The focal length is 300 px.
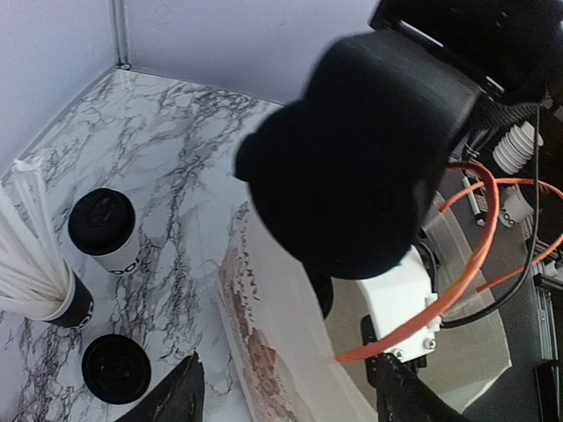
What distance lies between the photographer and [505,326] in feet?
1.547

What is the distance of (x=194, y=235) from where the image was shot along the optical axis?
1.471 feet

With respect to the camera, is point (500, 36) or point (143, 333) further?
point (143, 333)

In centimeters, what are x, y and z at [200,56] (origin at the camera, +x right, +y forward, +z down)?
(-22.7, 67.7, -41.8)

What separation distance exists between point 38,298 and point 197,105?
509mm

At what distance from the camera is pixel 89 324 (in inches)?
13.15

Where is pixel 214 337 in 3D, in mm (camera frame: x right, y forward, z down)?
(-98, 372, 162)

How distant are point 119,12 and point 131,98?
0.276m

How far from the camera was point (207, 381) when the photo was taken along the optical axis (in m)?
0.336

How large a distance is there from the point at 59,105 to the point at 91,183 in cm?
29.6

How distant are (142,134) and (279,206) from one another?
1.823 feet

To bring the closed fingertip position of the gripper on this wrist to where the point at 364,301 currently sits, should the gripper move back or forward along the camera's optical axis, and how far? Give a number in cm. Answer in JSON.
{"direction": "forward", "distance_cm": 7.1}

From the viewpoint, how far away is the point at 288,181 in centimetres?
8.6

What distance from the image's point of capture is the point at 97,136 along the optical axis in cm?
51.3

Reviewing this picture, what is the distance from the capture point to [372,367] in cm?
15.4

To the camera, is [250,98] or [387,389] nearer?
[387,389]

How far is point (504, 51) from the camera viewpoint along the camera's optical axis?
0.268 feet

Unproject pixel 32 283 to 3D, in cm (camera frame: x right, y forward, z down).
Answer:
(-29.6, 25.1, 7.7)

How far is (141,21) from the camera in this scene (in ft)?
1.997

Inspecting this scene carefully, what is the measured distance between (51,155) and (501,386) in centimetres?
99.4

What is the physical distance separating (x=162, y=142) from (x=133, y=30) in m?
0.420

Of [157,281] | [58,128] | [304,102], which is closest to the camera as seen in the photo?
[304,102]

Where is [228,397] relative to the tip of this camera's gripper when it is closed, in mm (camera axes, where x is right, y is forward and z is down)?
(-77, 238, 181)

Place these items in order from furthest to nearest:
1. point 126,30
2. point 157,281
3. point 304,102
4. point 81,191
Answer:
point 126,30 → point 81,191 → point 157,281 → point 304,102

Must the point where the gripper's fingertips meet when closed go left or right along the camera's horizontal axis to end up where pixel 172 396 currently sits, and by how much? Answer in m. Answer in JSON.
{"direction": "left", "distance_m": 0.032}

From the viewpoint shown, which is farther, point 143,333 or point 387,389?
point 143,333

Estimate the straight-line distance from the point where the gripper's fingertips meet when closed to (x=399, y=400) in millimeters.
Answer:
39
